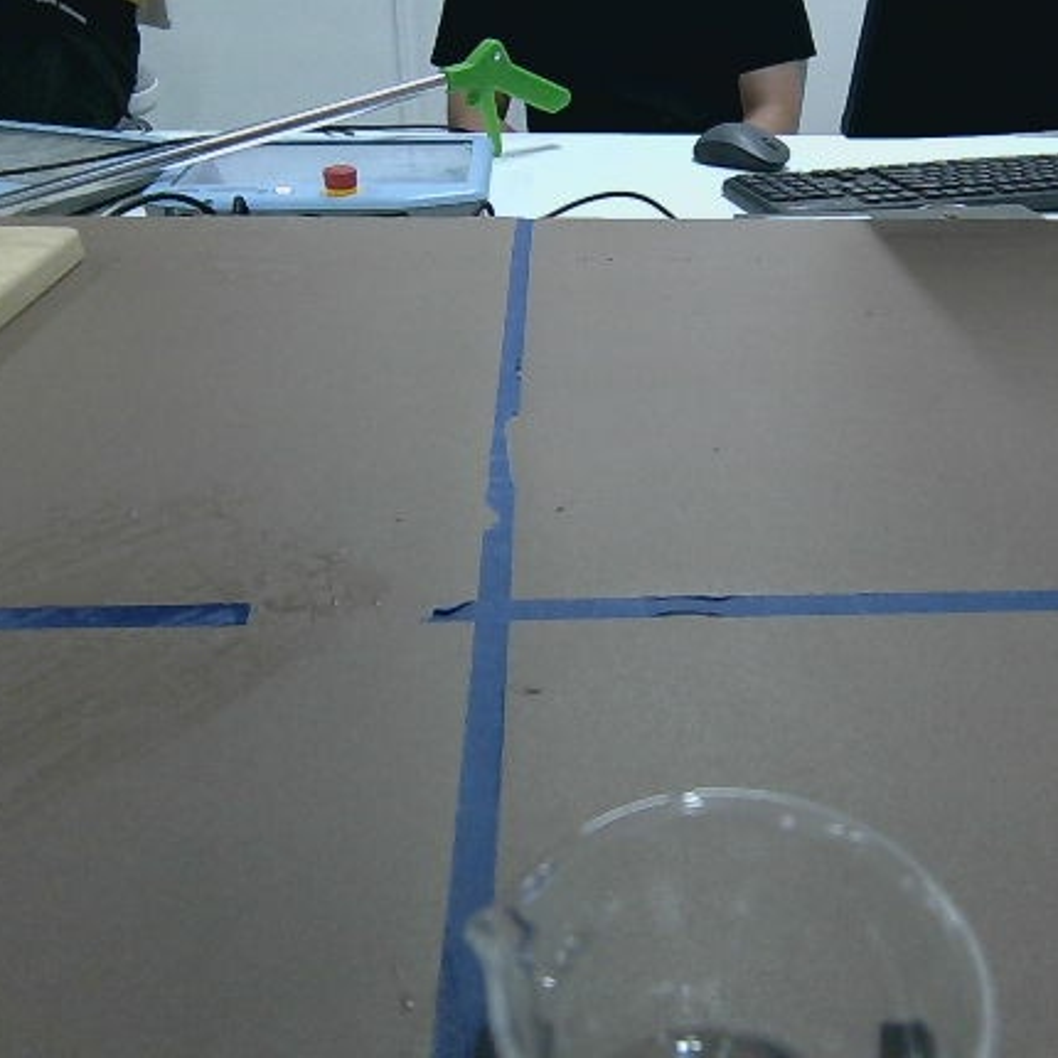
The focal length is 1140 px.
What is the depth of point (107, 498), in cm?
39.0
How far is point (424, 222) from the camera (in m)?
0.674
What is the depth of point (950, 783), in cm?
28.0
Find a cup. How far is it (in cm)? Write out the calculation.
Location: (714, 921)
Opposite edges: (471, 922), (963, 922)
Size in pixels = 963 - 471 = 492 px
Physical size ≈ 10.3 cm
Distance from the camera = focal length · physical size / size in pixels = 1140 · 10.3 / 492 = 23.9 cm
